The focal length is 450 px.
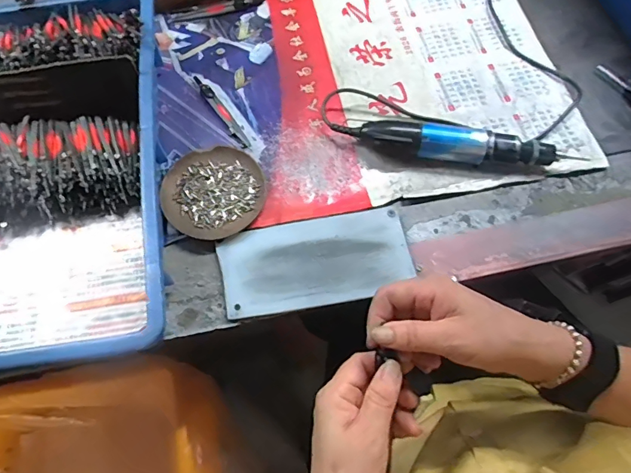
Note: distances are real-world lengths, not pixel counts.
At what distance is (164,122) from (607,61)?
1.863 ft

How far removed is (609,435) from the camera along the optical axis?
0.34m

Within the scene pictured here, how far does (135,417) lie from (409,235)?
0.56 m

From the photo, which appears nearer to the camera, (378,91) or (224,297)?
(224,297)

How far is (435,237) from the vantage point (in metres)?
0.50

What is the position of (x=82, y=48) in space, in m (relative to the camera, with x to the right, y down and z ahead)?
(-0.266, -0.215, 0.481)

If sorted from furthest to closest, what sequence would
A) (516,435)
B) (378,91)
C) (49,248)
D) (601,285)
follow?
(601,285)
(378,91)
(49,248)
(516,435)

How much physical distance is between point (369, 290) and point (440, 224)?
116 mm

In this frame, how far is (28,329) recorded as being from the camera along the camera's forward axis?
0.44 meters

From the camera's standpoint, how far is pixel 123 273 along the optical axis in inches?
18.18

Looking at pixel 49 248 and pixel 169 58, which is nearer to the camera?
pixel 49 248

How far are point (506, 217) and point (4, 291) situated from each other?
0.55 m

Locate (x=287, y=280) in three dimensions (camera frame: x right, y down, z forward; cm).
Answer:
(-2.9, 4.5, 46.6)

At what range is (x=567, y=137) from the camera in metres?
0.55

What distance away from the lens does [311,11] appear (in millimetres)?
619

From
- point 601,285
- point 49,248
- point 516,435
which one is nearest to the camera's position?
point 516,435

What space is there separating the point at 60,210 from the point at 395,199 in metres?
0.36

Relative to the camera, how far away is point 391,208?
50.3cm

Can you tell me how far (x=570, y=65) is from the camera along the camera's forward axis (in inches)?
22.75

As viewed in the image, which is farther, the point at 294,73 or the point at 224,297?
the point at 294,73

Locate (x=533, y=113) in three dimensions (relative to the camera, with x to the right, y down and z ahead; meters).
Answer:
(0.265, -0.152, 0.562)

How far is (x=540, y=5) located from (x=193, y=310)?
62.1cm

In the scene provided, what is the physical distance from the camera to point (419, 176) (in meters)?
0.52
